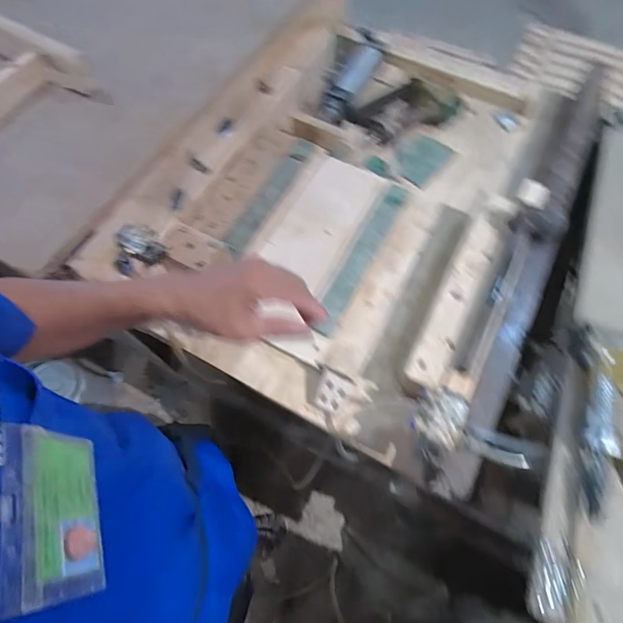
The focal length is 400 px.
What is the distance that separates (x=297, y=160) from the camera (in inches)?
33.66

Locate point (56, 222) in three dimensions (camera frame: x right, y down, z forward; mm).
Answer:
(-420, -146, 654)

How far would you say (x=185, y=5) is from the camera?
958 mm

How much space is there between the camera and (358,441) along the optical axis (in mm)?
640

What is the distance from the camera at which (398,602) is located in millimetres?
1255

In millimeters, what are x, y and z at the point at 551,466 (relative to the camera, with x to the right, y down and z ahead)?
(311, 201, 517)

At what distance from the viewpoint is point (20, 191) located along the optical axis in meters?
0.648

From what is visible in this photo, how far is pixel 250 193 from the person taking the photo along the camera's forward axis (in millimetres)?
775

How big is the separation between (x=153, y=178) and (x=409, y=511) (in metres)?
1.133

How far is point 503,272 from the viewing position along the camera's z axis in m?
0.666

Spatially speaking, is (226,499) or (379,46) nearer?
(226,499)

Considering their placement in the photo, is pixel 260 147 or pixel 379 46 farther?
pixel 379 46

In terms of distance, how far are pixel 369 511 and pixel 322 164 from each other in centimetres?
105.3

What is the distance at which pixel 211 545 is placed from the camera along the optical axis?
0.492 metres

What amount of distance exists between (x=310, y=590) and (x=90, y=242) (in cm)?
114.8

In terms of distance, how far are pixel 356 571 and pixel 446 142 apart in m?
1.337

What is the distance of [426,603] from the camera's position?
3.949 feet

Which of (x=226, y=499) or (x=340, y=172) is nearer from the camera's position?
(x=226, y=499)

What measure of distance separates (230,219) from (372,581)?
4.083ft

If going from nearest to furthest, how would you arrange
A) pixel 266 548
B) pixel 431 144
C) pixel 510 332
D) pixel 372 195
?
pixel 510 332
pixel 372 195
pixel 431 144
pixel 266 548

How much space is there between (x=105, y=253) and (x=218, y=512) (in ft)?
1.489

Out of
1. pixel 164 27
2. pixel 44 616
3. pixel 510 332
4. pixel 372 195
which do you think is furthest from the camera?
pixel 164 27

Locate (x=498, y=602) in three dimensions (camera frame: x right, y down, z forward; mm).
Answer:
(494, 767, 1051)
